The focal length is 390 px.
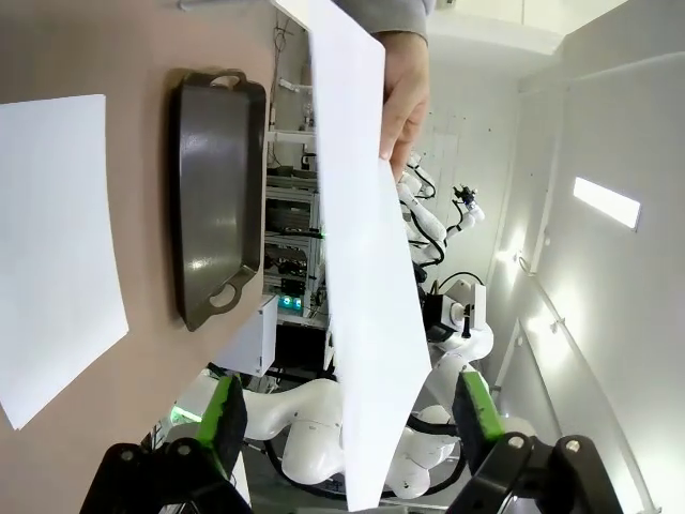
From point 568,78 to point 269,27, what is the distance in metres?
3.023

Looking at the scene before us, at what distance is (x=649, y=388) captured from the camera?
1639 millimetres

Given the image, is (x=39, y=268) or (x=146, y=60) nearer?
(x=39, y=268)

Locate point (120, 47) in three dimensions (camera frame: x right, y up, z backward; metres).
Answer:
(-0.246, 0.237, -0.337)

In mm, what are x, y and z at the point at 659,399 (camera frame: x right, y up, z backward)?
(1786, -785, -1510)

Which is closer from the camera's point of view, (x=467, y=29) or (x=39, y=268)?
(x=39, y=268)

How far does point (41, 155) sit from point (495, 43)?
460.7 cm

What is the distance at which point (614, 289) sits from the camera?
227.9cm

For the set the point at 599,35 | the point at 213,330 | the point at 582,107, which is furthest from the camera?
the point at 582,107

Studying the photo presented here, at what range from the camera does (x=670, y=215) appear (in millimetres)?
1687

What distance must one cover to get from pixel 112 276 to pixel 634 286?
275.5 cm

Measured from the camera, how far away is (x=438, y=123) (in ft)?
15.609

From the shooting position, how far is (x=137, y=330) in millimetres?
472

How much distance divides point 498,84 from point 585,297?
322.6cm

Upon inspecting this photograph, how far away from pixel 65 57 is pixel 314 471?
0.827 meters

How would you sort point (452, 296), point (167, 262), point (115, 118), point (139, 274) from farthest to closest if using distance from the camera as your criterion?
point (452, 296) → point (167, 262) → point (139, 274) → point (115, 118)

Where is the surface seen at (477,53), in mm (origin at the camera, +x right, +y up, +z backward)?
(1673, 2500, -4023)

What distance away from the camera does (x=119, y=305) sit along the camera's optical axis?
42.9 centimetres

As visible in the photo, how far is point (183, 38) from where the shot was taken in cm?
44.6

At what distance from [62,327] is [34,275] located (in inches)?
2.81

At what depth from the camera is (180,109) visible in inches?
17.53

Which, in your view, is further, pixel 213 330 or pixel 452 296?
pixel 213 330

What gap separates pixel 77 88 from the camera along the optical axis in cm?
29.7
